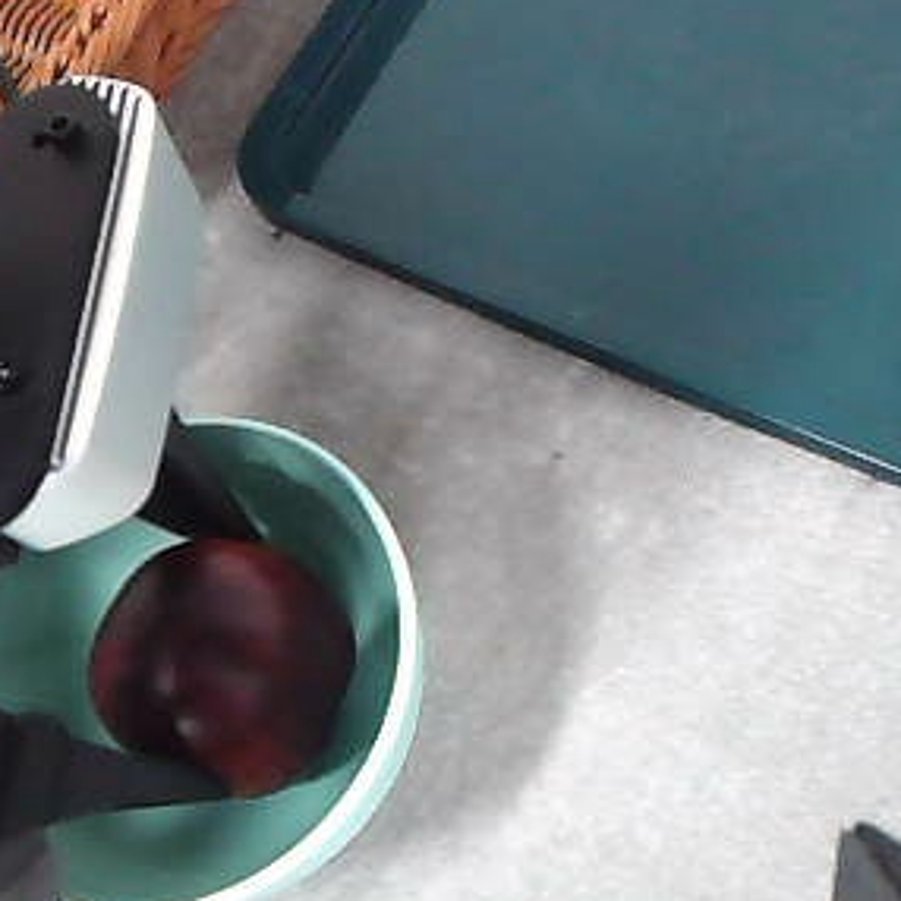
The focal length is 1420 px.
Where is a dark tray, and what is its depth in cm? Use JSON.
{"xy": [880, 174], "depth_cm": 38.0}
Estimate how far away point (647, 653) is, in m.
0.353
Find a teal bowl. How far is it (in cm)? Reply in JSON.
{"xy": [152, 867], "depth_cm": 32.1}
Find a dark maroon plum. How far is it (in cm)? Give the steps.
Pixel: (222, 650)
Opposite edges: (112, 609), (335, 704)
Apparent size = sqrt((335 - 112)**2 + (704 - 609)**2) = 242 px
True size ~ 5.6 cm
Distance = focal length * true size / apparent size = 1420 * 5.6 / 242 = 32.9 cm
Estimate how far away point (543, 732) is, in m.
0.353
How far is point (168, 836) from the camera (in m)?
0.334
